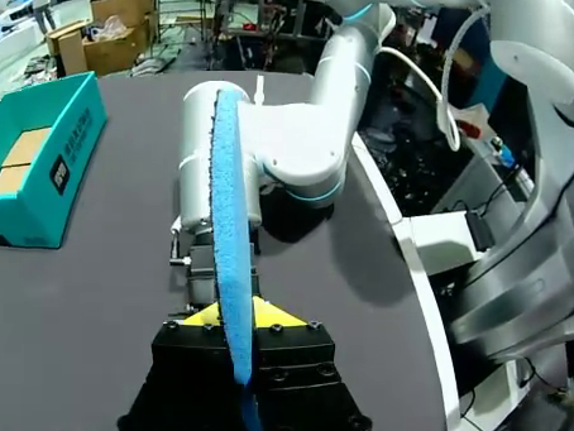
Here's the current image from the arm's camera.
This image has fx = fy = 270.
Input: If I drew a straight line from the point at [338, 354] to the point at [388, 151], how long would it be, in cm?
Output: Just about 182 cm.
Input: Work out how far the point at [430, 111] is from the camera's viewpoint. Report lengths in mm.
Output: The camera is 2605 mm from the point at [430, 111].
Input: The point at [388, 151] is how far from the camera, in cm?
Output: 189 cm or so.
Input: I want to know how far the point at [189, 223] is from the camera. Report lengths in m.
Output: It's roughly 0.27 m from the lens.
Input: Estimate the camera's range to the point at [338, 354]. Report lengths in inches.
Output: I'd estimate 14 in.
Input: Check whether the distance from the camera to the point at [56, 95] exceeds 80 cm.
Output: no
